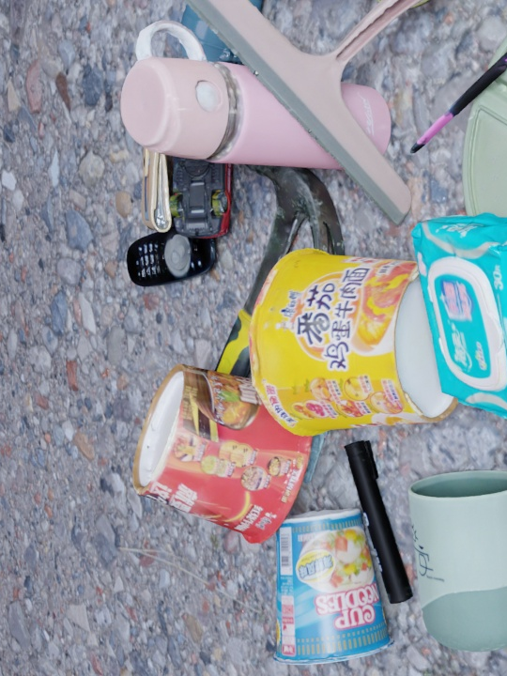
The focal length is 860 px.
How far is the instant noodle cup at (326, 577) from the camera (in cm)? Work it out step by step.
Edges: (332, 510), (332, 662)
Real size parallel to the image plane ≈ 12.3 cm
Size in the image = 662 − 510 = 152 px
Distance from the camera = focal length × real size / size in the image = 860 × 12.3 / 152 = 69.6 cm
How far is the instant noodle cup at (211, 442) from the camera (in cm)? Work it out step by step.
Edges: (147, 416), (302, 483)
Real size parallel to the image plane ≈ 13.8 cm
Size in the image = √((302 − 147)² + (483 − 416)²) = 169 px
Distance from the camera = focal length × real size / size in the image = 860 × 13.8 / 169 = 70.2 cm
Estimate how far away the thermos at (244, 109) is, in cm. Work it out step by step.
Edges: (131, 68), (383, 153)
Real size parallel to the image plane ≈ 18.5 cm
Size in the image = √((383 − 131)² + (153 − 68)²) = 266 px
Distance from the camera = focal length × real size / size in the image = 860 × 18.5 / 266 = 59.8 cm
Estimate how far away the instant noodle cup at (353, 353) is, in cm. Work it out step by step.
Edges: (248, 344), (432, 345)
Real size parallel to the image plane ≈ 13.0 cm
Size in the image = √((432 − 248)² + (345 − 344)²) = 184 px
Distance from the camera = focal length × real size / size in the image = 860 × 13.0 / 184 = 60.8 cm
